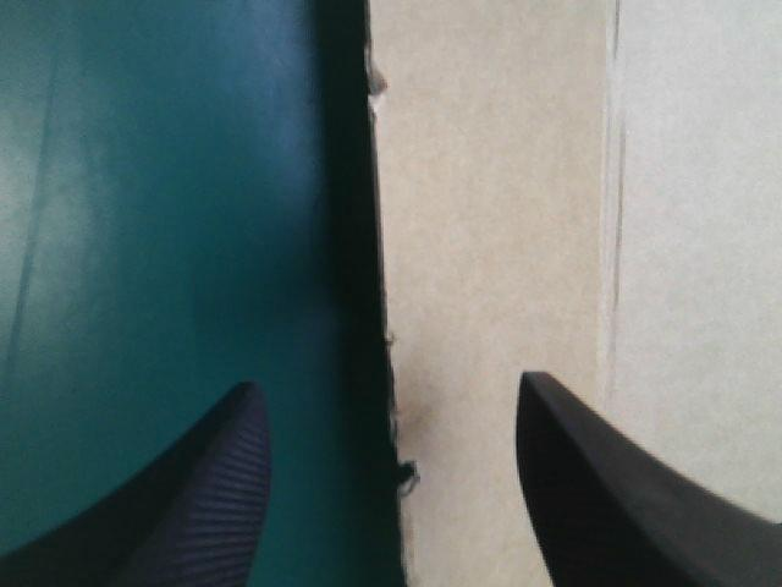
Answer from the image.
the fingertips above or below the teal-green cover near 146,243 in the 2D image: below
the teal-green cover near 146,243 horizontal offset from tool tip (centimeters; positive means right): -7
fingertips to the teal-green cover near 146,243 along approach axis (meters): 0.06
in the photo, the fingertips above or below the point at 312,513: above
